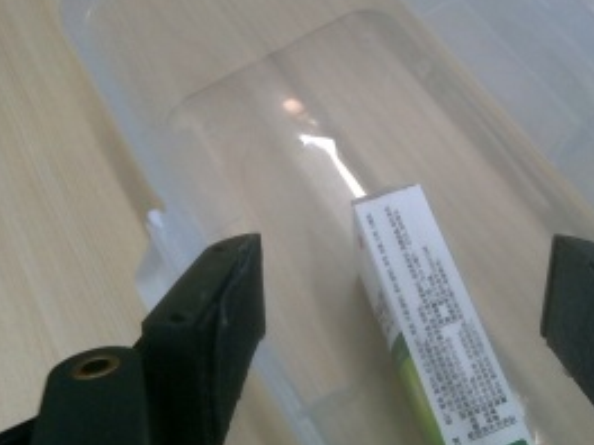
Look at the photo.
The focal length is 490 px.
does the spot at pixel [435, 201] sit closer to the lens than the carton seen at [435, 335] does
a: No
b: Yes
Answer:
a: No
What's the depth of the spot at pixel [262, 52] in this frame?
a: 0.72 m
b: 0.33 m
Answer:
b: 0.33 m
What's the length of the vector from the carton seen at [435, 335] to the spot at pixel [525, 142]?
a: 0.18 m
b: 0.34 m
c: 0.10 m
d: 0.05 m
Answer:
a: 0.18 m
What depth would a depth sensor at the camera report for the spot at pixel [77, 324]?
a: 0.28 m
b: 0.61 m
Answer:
a: 0.28 m
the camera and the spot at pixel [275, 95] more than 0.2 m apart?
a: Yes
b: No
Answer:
a: Yes
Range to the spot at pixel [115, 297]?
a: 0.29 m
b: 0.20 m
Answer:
a: 0.29 m
